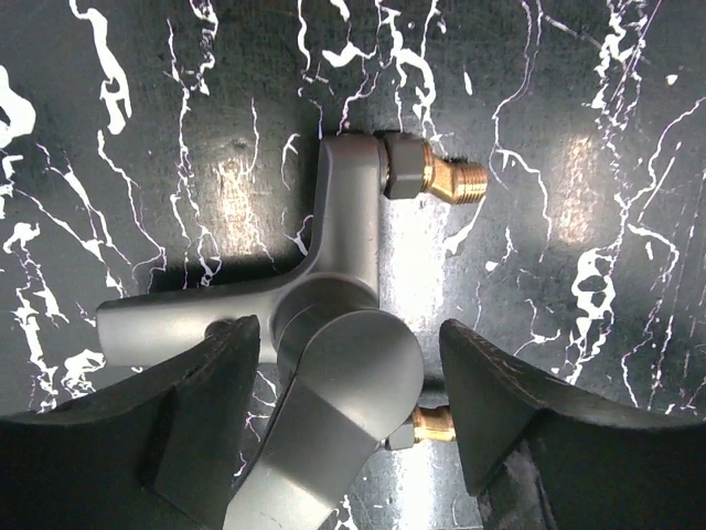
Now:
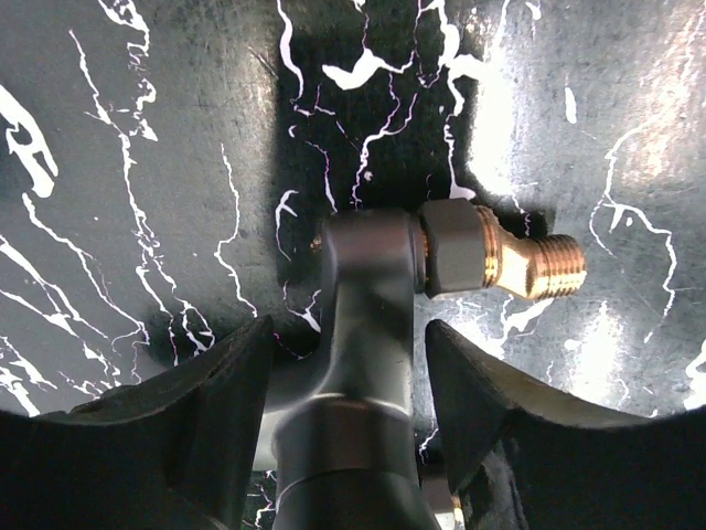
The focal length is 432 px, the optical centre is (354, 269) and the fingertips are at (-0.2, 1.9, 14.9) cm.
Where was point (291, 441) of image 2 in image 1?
[288, 310]
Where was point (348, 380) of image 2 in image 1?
[332, 259]
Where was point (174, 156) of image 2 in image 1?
[218, 106]
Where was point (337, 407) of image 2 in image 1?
[322, 279]
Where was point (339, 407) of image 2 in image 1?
[324, 279]
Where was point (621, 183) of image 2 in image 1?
[504, 136]
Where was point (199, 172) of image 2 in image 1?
[233, 119]
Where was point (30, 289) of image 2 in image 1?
[77, 215]
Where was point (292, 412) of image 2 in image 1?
[289, 290]
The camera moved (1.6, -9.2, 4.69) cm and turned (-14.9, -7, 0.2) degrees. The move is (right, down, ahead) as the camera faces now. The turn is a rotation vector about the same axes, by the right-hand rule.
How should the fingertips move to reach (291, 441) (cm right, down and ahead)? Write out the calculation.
Match in image 1: (288, 310)
Lens distortion: small
Without the rotation = (288, 310) rotated by (14.9, 7, -0.2) degrees = (341, 197)
Parallax in y = 197 - 441 = -244 px
Pixels from centre = 197 - 269 = -72 px
Depth = (focal length * move down - pixels from centre * move ahead) / parallax = (432 * (-9.2) - (-72) * 4.69) / (-244) = (-3974.4 - (-337.68)) / (-244) = -3636.72 / (-244) = 14.9 cm
Right of the camera = (x - centre x) * depth / focal length = (291 - 354) * 14.9 / 432 = -2.2 cm
Down from the camera = (y - centre y) * depth / focal length = (441 - 269) * 14.9 / 432 = 5.9 cm
Offset = (right, down, depth) - fingertips = (-2.2, 5.9, 14.9) - (-0.2, 1.9, 14.9) = (-2.0, 4.0, 0.0) cm
Between the fingers? no
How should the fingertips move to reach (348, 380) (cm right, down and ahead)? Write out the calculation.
Match in image 1: (332, 259)
Lens distortion: small
Without the rotation = (332, 259) rotated by (14.9, 7, -0.2) degrees = (385, 143)
Parallax in y = 143 - 380 = -237 px
Pixels from centre = 143 - 269 = -126 px
Depth = (focal length * move down - pixels from centre * move ahead) / parallax = (432 * (-9.2) - (-126) * 4.69) / (-237) = (-3974.4 - (-590.94)) / (-237) = -3383.46 / (-237) = 14.3 cm
Right of the camera = (x - centre x) * depth / focal length = (348 - 354) * 14.3 / 432 = -0.2 cm
Down from the camera = (y - centre y) * depth / focal length = (380 - 269) * 14.3 / 432 = 3.7 cm
Offset = (right, down, depth) - fingertips = (-0.2, 3.7, 14.3) - (-0.2, 1.9, 14.9) = (0.0, 1.8, -0.6) cm
Between the fingers? yes
